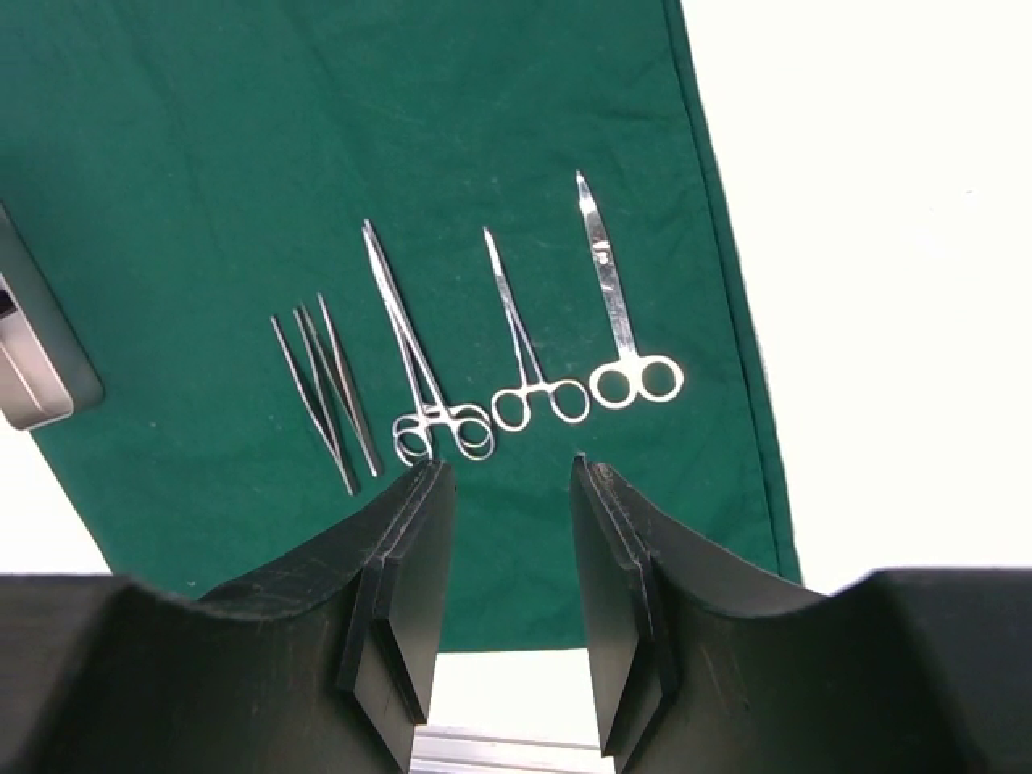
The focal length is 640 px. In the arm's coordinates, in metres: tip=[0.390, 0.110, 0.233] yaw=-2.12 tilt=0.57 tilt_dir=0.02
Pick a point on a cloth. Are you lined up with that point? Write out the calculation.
Cloth: pixel (199, 149)
Where the gripper would land: (638, 268)
Offset right in the picture ≈ -0.283 m
Offset up in the picture ≈ 0.056 m
Picture right, in the arm's axes = (cos(yaw), sin(yaw)) = (cos(-2.12), sin(-2.12)) = (-0.522, -0.853)
Picture up, in the arm's axes = (-sin(yaw), cos(yaw)) = (0.853, -0.522)
Move = offset right × picture right + offset up × picture up = -0.283 × (-0.522, -0.853) + 0.056 × (0.853, -0.522) = (0.195, 0.212) m
Goal = tip + move = (0.390, 0.110) + (0.195, 0.212) = (0.585, 0.322) m
Distance to move = √(0.195² + 0.212²) = 0.288 m
Lined up (within 0.02 m)? 0.288 ≥ 0.02, so no
